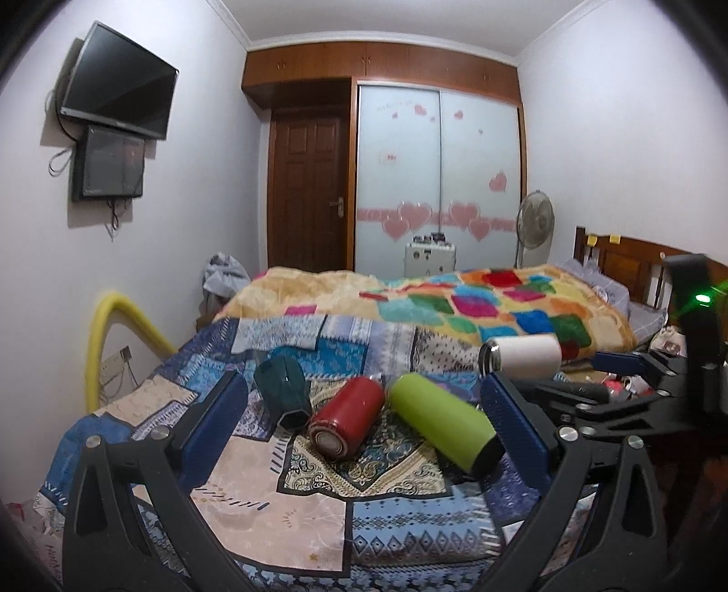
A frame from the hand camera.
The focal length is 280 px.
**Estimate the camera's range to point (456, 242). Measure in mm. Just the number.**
2208

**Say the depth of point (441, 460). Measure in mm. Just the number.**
266

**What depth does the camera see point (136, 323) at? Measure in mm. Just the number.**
991

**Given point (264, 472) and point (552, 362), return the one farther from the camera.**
point (552, 362)

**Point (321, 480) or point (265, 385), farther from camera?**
point (265, 385)

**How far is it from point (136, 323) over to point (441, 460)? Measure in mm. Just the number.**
1370

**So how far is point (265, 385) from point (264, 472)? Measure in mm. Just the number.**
120

